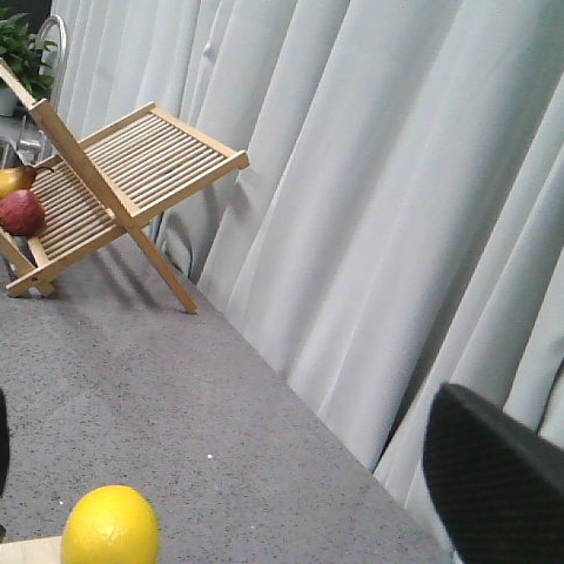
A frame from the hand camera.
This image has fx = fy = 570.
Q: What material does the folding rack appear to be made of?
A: The folding rack appears to be made of wood or bamboo.
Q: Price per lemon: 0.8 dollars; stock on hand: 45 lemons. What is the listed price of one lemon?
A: The listed price of one lemon is 0.8 dollars.
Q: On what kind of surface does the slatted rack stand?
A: A grey speckled countertop
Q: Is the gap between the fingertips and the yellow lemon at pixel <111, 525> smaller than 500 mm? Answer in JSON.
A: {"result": true}
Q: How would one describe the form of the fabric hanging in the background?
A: The fabric hangs in long vertical folds.
